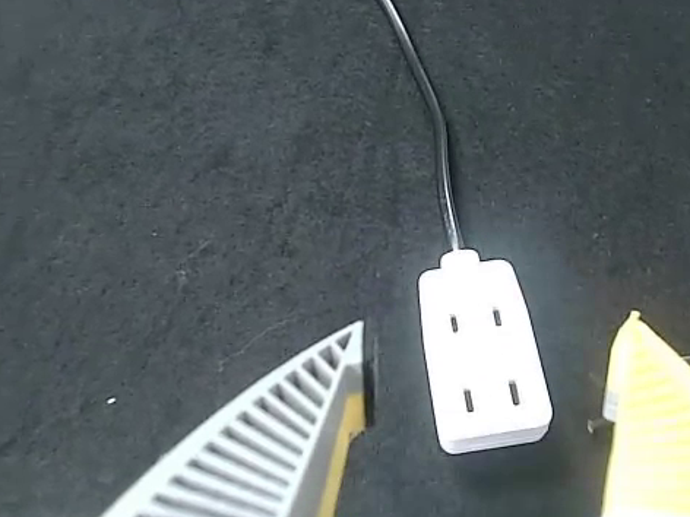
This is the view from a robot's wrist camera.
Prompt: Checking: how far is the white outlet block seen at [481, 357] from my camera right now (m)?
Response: ~0.167 m

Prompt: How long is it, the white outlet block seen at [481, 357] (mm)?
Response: ~55 mm

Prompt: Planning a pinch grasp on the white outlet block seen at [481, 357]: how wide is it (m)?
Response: ~0.028 m

